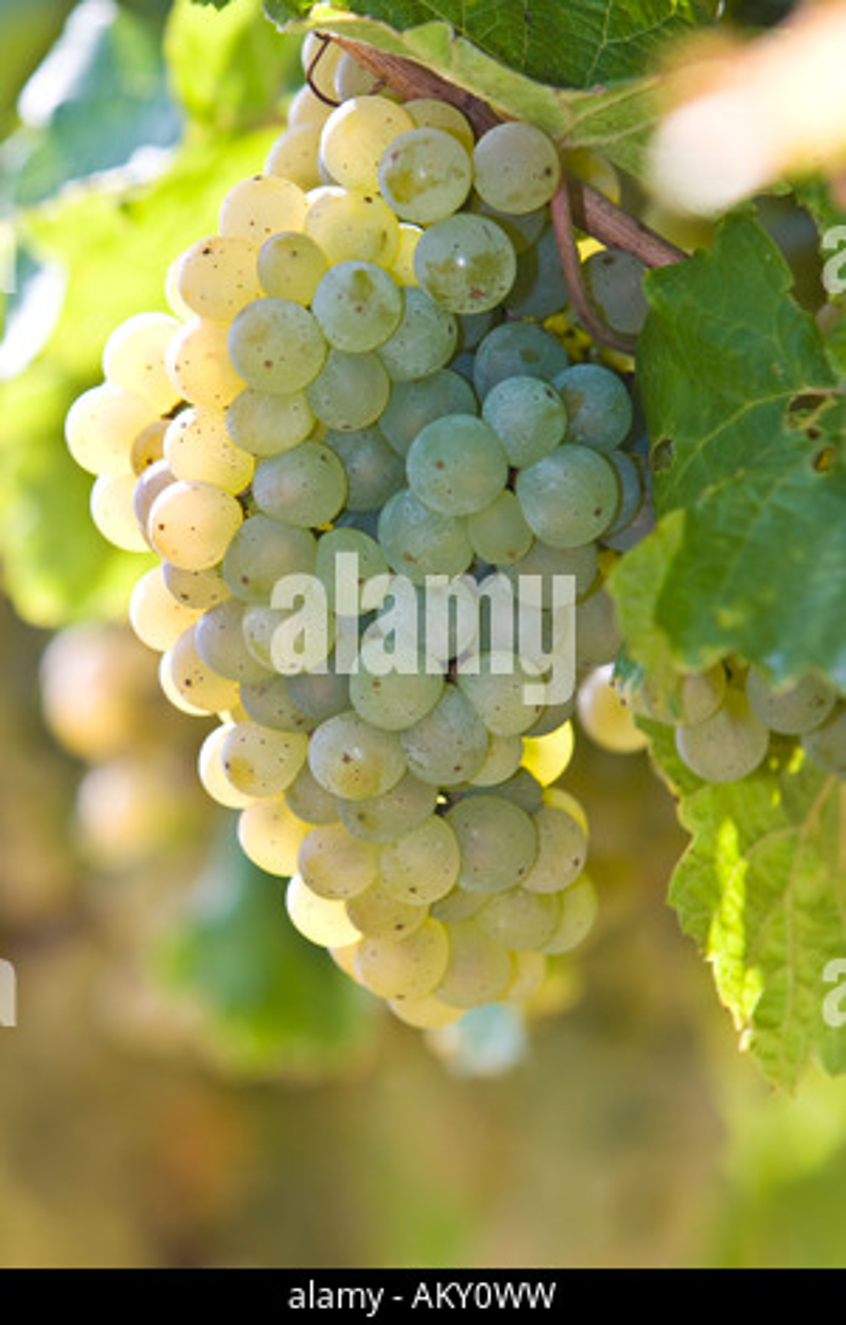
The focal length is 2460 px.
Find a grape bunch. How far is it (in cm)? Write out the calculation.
Pixel: (424, 494)
Edge pixels: (339, 54), (424, 1019)
Size in pixels = √((424 - 339)² + (1019 - 54)²) = 969 px
Real size ≈ 14.6 cm
Distance from the camera = focal length · real size / size in pixels = 2460 · 14.6 / 969 = 37.1 cm
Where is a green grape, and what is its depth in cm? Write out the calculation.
Pixel: (494, 844)
Edge pixels: (480, 793), (503, 892)
Size in pixels = √((503 - 480)² + (892 - 793)²) = 102 px
Real size ≈ 1.6 cm
Distance from the camera = focal length · real size / size in pixels = 2460 · 1.6 / 102 = 38.6 cm
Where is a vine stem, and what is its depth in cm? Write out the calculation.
Pixel: (486, 119)
Edge pixels: (336, 38), (672, 263)
Size in pixels = √((672 - 336)² + (263 - 38)²) = 404 px
Real size ≈ 6.3 cm
Distance from the camera = focal length · real size / size in pixels = 2460 · 6.3 / 404 = 38.4 cm
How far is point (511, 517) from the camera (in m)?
0.365
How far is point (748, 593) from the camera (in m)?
0.344
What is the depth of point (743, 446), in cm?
36.5
